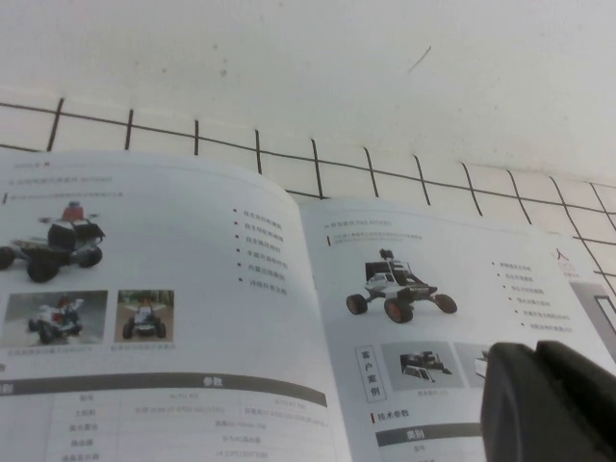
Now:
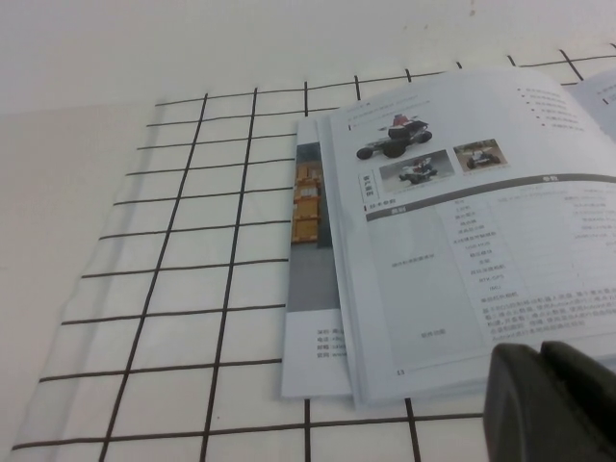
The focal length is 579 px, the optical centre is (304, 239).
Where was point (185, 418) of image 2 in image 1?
out of view
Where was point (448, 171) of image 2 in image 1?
[95, 334]
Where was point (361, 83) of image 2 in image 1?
[64, 116]
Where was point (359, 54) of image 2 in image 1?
[71, 76]
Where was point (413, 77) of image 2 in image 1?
[134, 129]
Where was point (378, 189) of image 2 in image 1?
out of view
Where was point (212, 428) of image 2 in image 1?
out of view
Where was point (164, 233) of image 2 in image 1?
out of view
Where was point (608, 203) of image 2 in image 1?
[265, 437]
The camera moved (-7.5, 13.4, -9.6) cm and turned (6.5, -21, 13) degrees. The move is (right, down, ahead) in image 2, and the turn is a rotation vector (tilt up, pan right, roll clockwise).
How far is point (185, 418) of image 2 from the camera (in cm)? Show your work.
Match in image 1: out of view, so can't triangulate
Estimated depth ≈ 29.0 cm
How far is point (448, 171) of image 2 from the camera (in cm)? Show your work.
Match in image 1: (95, 334)
Lens distortion: small
Without the rotation = (95, 334) rotated by (-6.5, 21, -13) degrees = (345, 416)
Disparity in y = 416 − 171 = 245 px
Pixels from centre = 416 − 239 = 177 px
Depth = (focal length × move down − pixels from centre × move ahead) ÷ disparity = (579 × 13.4 − 177 × (-9.6)) ÷ 245 = (7758.6 − (-1699.2)) ÷ 245 = 9457.8 ÷ 245 = 38.6 cm
